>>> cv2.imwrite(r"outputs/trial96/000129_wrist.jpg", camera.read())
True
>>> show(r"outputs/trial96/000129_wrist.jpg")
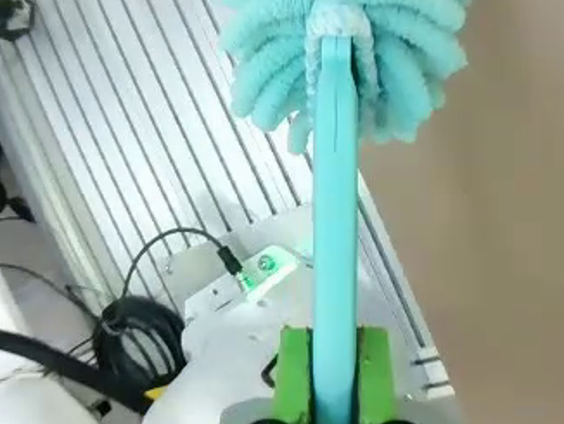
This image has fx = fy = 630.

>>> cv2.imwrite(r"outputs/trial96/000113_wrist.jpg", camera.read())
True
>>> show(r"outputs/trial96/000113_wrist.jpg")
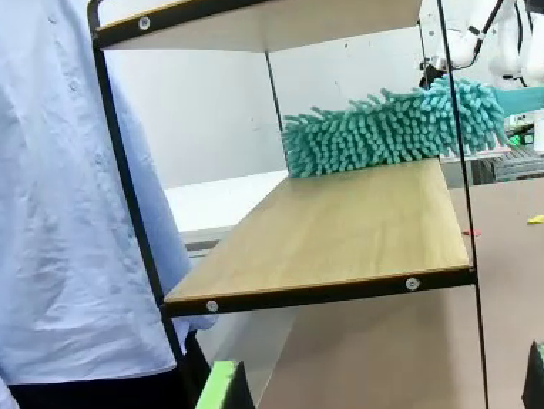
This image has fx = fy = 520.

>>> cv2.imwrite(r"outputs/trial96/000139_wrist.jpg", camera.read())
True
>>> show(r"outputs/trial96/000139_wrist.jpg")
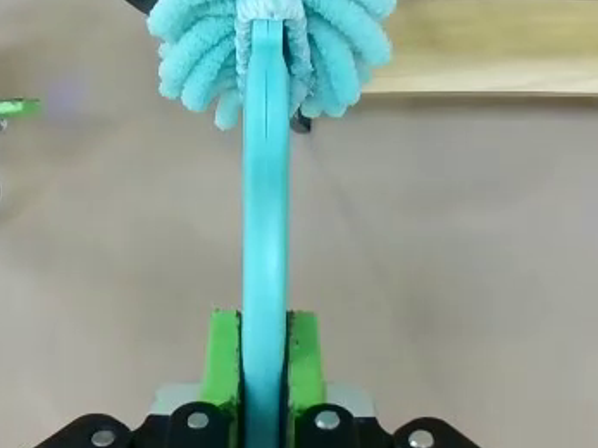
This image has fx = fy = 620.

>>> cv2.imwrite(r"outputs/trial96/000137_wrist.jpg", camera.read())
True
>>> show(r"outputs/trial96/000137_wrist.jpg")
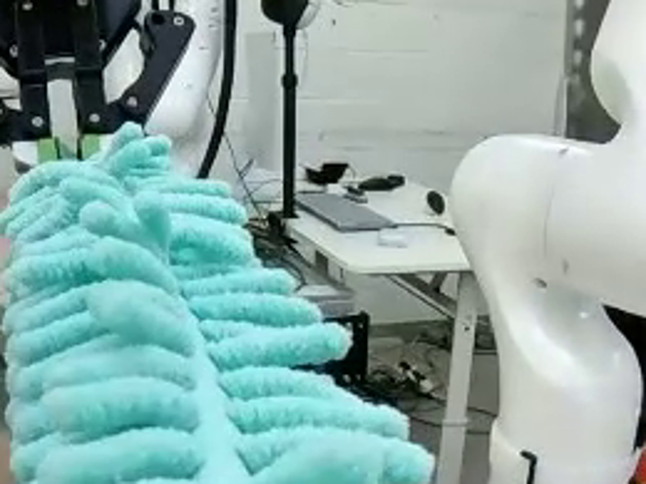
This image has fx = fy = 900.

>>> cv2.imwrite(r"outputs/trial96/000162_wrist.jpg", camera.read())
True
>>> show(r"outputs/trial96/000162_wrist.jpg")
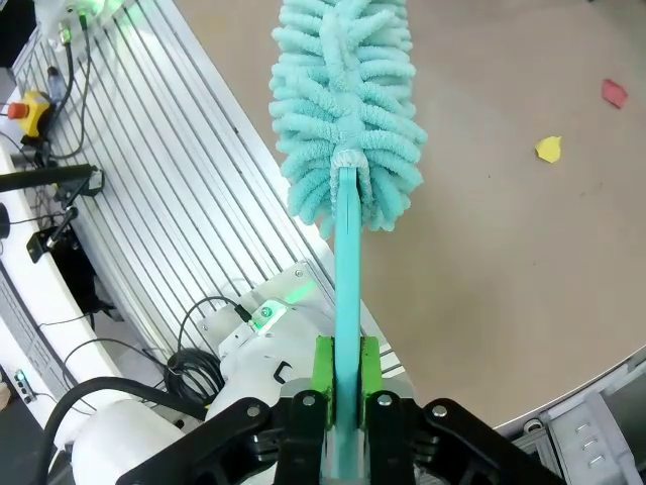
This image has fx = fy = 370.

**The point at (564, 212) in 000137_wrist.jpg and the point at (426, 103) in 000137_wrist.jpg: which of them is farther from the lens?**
the point at (426, 103) in 000137_wrist.jpg

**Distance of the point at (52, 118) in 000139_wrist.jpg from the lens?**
0.575 meters

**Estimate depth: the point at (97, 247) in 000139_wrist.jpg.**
0.571 meters

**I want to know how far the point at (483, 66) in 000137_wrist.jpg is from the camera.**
3.858 meters

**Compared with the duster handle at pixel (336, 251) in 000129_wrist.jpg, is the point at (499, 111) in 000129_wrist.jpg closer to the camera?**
nope

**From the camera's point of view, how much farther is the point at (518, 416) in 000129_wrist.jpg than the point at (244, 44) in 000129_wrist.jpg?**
0.290 meters

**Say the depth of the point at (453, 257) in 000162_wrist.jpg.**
0.354 meters

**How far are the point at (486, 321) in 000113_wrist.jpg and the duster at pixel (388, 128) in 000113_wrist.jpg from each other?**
0.261 meters

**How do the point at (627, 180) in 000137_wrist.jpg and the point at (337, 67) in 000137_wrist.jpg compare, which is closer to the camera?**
the point at (627, 180) in 000137_wrist.jpg

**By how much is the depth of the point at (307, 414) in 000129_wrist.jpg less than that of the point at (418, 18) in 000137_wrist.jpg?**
3.567 meters

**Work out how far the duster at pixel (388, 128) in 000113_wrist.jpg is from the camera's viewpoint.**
0.621 meters

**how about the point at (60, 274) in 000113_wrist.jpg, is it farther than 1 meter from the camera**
nope

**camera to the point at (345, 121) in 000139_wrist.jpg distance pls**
0.534 meters

